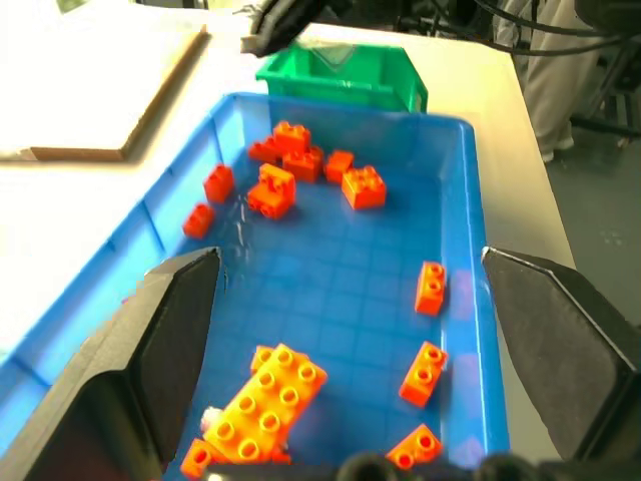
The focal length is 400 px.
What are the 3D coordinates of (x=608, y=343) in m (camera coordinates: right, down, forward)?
(0.044, 0.016, 0.060)

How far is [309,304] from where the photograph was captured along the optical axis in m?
0.276

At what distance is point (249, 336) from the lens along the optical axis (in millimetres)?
257

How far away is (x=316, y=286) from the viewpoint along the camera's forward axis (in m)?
0.287

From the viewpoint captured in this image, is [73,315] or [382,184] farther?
[382,184]

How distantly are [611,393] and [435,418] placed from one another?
0.179 m

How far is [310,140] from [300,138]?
2.2 centimetres

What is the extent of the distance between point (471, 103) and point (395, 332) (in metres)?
0.372

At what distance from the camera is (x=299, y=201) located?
0.346 metres

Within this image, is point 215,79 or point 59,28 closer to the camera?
point 215,79

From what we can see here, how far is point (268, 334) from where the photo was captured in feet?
0.849

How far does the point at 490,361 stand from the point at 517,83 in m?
0.505

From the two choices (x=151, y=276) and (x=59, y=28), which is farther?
(x=59, y=28)

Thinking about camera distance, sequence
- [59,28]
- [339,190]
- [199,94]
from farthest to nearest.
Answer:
[59,28], [199,94], [339,190]

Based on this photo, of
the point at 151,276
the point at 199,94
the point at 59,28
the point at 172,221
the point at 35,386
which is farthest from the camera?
the point at 59,28

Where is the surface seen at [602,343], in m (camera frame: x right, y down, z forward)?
(0.044, 0.016, 0.061)

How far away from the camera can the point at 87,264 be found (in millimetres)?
218

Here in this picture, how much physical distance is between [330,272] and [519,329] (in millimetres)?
213

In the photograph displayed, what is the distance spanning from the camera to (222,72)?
1.711 ft

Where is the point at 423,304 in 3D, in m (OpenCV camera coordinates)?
(0.069, 0.042, 0.267)

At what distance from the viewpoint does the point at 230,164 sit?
38.0cm

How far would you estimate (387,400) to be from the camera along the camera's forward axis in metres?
0.230

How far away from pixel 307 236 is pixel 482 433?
0.627ft
